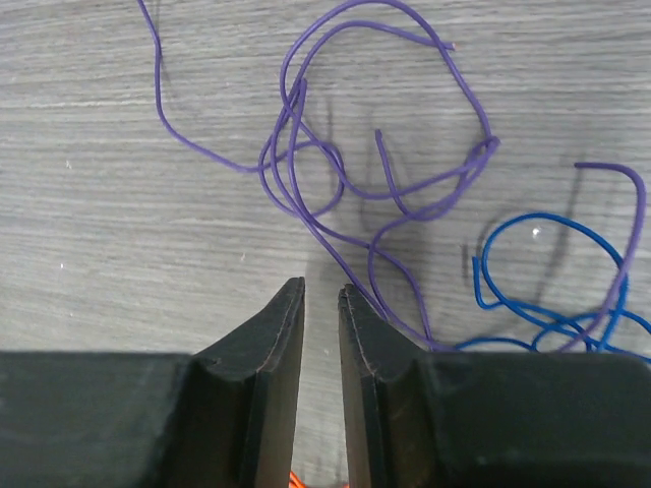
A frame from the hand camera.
- the spot at pixel (16, 237) camera depth: 8 in.
- spatial distance the spot at pixel (263, 85) to the spot at pixel (16, 237): 6 in.
- deeper of the spot at pixel (561, 339) and the spot at pixel (102, 61): The spot at pixel (102, 61).
- distance from camera to the spot at pixel (614, 131): 5 in.
- the spot at pixel (102, 61) distance from the spot at pixel (561, 339): 9 in.
- farther from lens, the spot at pixel (263, 85) or the spot at pixel (599, 329): The spot at pixel (263, 85).
- straight-line distance the spot at pixel (462, 217) to the spot at pixel (614, 131): 2 in.
- the spot at pixel (462, 217) z distance from camera: 6 in.
